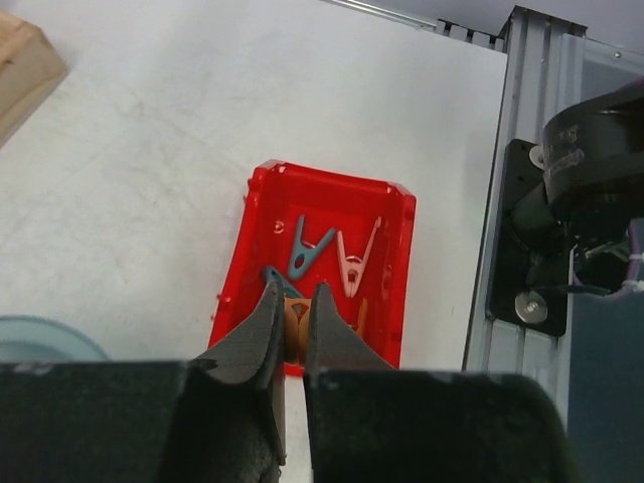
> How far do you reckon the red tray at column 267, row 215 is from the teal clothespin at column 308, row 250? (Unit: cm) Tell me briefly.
I'd say 4.8 cm.
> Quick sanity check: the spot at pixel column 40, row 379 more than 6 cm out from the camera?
No.
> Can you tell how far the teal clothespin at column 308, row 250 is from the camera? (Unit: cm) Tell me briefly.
Depth: 33.5 cm.
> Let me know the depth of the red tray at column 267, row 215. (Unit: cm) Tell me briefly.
Somewhere near 31.2 cm.
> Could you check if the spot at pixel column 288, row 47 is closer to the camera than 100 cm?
Yes.
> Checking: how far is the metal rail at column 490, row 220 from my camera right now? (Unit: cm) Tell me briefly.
The metal rail at column 490, row 220 sits about 37.9 cm away.
